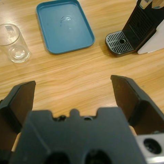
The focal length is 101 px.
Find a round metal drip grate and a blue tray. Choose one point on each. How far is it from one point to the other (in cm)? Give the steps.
Round metal drip grate: pixel (120, 42), depth ≈ 34.0 cm
Blue tray: pixel (64, 25), depth ≈ 36.9 cm
Gap in the image plane ≈ 20.5 cm
Depth gap = 36.9 - 34.0 = 2.9 cm
Distance = sqrt(gap in the image plane^2 + depth gap^2) = sqrt(20.5^2 + 2.9^2) = 20.7 cm
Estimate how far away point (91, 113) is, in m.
0.285
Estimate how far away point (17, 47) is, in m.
0.270
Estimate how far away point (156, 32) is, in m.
0.253
